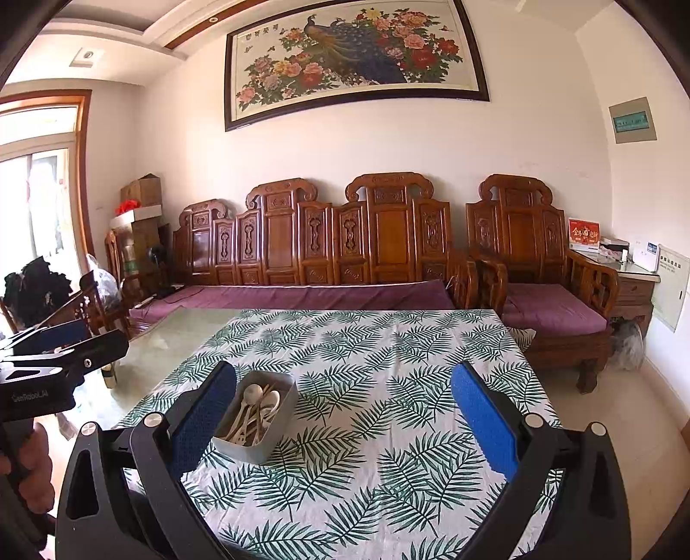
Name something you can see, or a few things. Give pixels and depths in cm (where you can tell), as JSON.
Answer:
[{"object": "small side cabinet", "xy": [634, 284]}, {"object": "matching carved armchair", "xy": [538, 266], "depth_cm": 126.7}, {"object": "wood-framed glass door", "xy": [38, 207]}]

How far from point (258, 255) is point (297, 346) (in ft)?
3.680

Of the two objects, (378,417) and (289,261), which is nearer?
(378,417)

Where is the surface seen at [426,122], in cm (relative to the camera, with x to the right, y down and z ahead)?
(49.5, -100.3, 129.2)

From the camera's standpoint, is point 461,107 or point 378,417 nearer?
point 378,417

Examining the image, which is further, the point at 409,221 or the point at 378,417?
the point at 409,221

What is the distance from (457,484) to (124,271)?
2283 millimetres

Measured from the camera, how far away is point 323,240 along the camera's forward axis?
1.581m

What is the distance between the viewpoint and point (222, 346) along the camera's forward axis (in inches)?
29.85

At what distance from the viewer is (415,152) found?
137.5cm

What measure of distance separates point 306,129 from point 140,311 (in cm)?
160.6

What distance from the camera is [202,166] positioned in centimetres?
168.8

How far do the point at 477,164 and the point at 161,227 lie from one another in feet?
7.993

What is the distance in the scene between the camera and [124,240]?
61.46 inches

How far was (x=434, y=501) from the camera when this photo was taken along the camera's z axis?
0.279 metres

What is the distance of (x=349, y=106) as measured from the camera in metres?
1.356

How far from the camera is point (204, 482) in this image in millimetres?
316

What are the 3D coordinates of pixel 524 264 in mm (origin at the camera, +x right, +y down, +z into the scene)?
(1060, -153, 1294)
